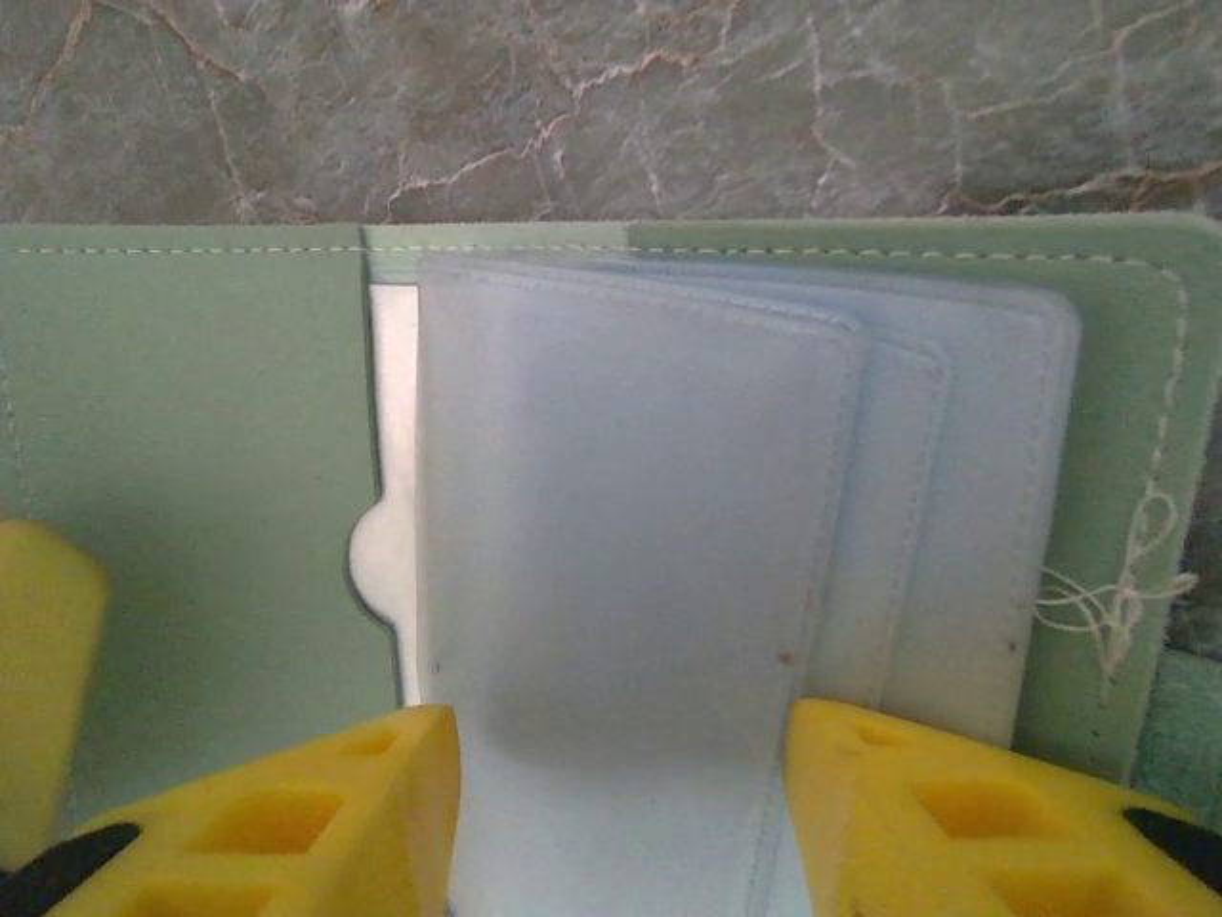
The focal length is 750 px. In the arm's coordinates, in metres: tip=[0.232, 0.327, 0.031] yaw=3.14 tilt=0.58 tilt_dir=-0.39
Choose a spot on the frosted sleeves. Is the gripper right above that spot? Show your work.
Frosted sleeves: pixel (955, 478)
Where the gripper would land: (651, 703)
Gap right in the picture ≈ 0.033 m
Gap up in the picture ≈ 0.035 m
Picture right, in the arm's axes = (cos(yaw), sin(yaw)) = (cos(3.14), sin(3.14)) = (-1.000, 0.002)
Picture up, in the arm's axes = (-sin(yaw), cos(yaw)) = (-0.002, -1.000)
Move = gap right * picture right + gap up * picture up = 0.033 * (-1.000, 0.002) + 0.035 * (-0.002, -1.000) = (-0.033, -0.035) m
Goal = tip + move = (0.232, 0.327) + (-0.033, -0.035) = (0.199, 0.292) m
Length of the move = sqrt((-0.033)^2 + (-0.035)^2) = 0.048 m
Lined up (within 0.02 m)? 0.048 >= 0.02, so no
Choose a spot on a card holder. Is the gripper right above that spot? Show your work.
Card holder: pixel (210, 384)
Where the gripper would land: (651, 703)
Gap right in the picture ≈ -0.075 m
Gap up in the picture ≈ 0.039 m
Picture right, in the arm's axes = (cos(yaw), sin(yaw)) = (cos(3.14), sin(3.14)) = (-1.000, 0.002)
Picture up, in the arm's axes = (-sin(yaw), cos(yaw)) = (-0.002, -1.000)
Move = gap right * picture right + gap up * picture up = -0.075 * (-1.000, 0.002) + 0.039 * (-0.002, -1.000) = (0.075, -0.039) m
Goal = tip + move = (0.232, 0.327) + (0.075, -0.039) = (0.307, 0.288) m
Length of the move = sqrt(0.075^2 + (-0.039)^2) = 0.085 m
Lined up (within 0.02 m)? 0.085 >= 0.02, so no
